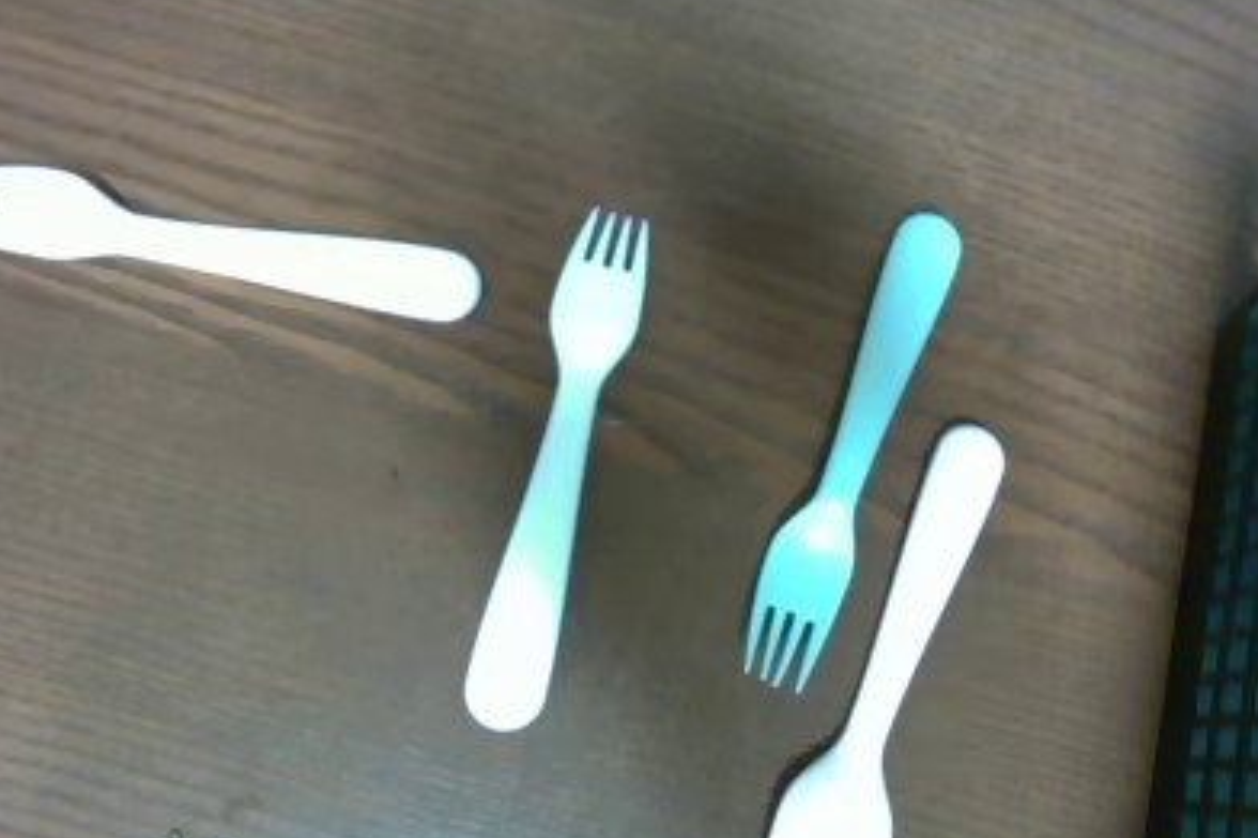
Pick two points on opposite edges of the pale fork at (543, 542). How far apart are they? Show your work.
True size ≈ 16.1 cm
Endpoints: (500, 731), (618, 215)
Apparent size = √((618 - 500)² + (731 - 215)²) = 529 px
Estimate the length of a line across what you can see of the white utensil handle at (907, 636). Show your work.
True size ≈ 10.4 cm
Endpoints: (867, 750), (980, 429)
Apparent size = √((980 - 867)² + (750 - 429)²) = 340 px
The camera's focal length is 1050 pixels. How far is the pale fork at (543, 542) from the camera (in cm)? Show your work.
Depth = focal length × true size / apparent size = 1050 × 16.1 / 529 = 32.0 cm
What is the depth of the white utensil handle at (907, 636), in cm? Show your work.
Depth = focal length × true size / apparent size = 1050 × 10.4 / 340 = 32.1 cm
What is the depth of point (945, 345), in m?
0.333
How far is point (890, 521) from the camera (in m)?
0.319
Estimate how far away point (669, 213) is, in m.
0.329
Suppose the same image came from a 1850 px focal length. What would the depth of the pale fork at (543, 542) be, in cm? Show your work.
Depth = focal length × true size / apparent size = 1850 × 16.1 / 529 = 56.3 cm
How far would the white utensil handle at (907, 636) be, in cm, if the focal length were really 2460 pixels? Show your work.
Depth = focal length × true size / apparent size = 2460 × 10.4 / 340 = 75.2 cm
